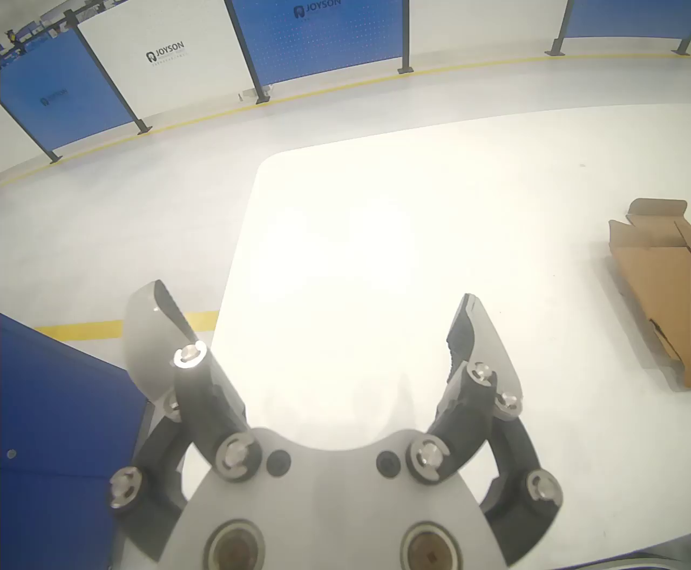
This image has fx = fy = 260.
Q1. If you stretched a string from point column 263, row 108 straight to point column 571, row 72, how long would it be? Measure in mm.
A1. Best guess: 3036 millimetres.

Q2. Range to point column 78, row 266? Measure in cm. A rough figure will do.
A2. 173 centimetres from the camera.

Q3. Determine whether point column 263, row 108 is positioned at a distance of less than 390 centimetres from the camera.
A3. yes

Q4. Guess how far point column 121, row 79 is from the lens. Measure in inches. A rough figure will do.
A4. Around 99 inches.

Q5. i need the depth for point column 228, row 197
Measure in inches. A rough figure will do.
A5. The camera is 74 inches from point column 228, row 197.

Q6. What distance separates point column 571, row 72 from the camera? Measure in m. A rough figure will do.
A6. Its depth is about 2.06 metres.

